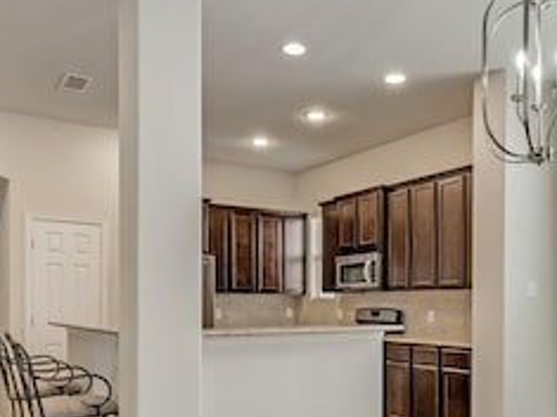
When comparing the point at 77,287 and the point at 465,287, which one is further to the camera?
the point at 77,287

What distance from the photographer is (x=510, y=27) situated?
13.7ft

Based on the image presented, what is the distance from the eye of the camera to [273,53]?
4744 millimetres

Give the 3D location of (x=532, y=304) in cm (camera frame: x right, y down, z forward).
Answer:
(196, 74, 460)

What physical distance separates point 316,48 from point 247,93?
112 cm

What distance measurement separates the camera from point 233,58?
4.86 metres

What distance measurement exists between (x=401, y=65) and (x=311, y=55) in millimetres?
675

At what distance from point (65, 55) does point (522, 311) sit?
149 inches

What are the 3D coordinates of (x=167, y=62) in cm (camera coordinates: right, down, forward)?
(-51, -69, 337)

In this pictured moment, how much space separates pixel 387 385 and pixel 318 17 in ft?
11.2

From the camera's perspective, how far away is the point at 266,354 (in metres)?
3.71

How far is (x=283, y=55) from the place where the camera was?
4.77 meters

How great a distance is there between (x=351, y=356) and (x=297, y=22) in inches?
84.8

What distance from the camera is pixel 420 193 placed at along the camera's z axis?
19.3ft

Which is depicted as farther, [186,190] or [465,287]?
[465,287]

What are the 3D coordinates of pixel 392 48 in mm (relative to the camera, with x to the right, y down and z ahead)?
(824, -1083, 4539)

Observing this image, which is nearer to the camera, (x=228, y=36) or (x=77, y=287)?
(x=228, y=36)

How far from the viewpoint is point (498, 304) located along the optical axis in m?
4.50

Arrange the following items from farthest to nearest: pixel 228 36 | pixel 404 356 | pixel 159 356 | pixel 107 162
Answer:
pixel 107 162 > pixel 404 356 > pixel 228 36 > pixel 159 356

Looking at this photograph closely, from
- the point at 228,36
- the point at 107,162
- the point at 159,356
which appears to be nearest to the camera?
the point at 159,356

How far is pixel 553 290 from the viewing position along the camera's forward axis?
4715 millimetres

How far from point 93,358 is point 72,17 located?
227 centimetres

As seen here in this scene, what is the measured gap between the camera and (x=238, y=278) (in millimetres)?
7348
